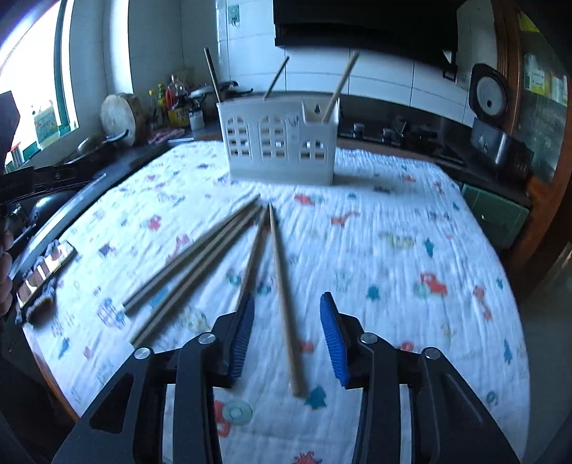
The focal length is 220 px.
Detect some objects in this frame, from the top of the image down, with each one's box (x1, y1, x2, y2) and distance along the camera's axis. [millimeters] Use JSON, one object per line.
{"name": "wooden chopstick", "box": [321, 52, 360, 123], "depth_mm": 292}
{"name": "dish soap bottle", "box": [157, 84, 168, 125], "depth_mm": 800}
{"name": "dish soap bottle", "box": [148, 90, 162, 131], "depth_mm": 784}
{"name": "white plastic basket", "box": [217, 95, 339, 185], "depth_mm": 313}
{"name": "gas stove", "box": [338, 117, 466, 166], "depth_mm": 728}
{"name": "wooden chopstick", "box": [123, 195, 260, 315], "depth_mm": 214}
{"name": "wooden chopstick", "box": [269, 204, 306, 398], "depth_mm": 138}
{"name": "wooden chopstick", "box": [130, 206, 261, 348], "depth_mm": 248}
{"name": "wooden chopstick", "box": [236, 206, 270, 308], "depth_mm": 218}

